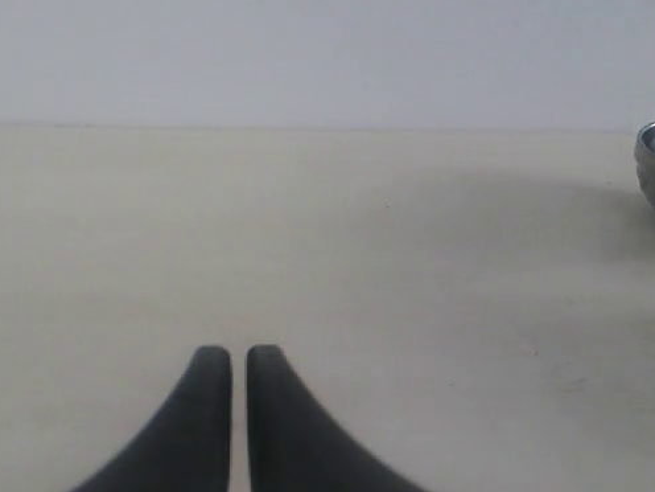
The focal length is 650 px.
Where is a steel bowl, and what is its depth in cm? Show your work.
Location: (654, 167)
Endpoints: (650, 123), (650, 204)
Apparent size = 204 - 123 = 81 px
True size ~ 6.5 cm
Distance = focal length * true size / apparent size = 650 * 6.5 / 81 = 52.2 cm
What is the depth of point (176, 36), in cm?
63.0
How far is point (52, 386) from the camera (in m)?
0.365
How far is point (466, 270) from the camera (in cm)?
46.4
